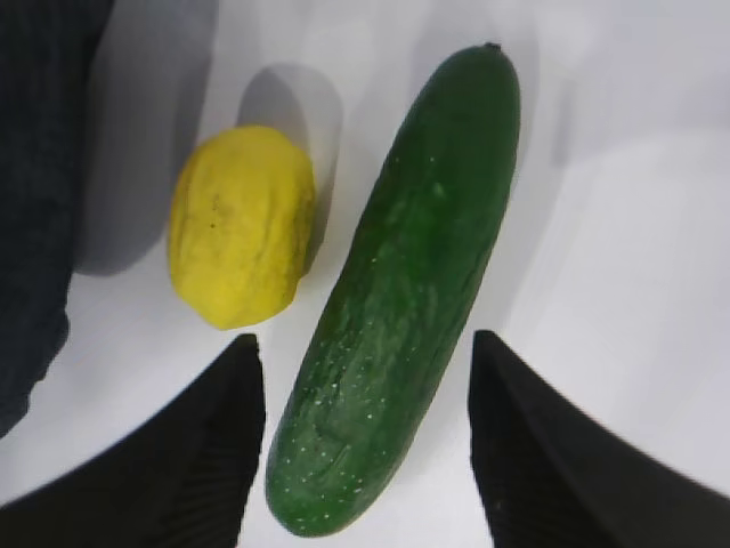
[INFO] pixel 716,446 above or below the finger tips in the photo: below
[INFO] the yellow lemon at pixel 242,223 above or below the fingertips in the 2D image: above
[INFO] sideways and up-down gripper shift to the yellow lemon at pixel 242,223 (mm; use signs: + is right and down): -41, 0
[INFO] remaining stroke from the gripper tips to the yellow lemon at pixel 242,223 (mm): 88
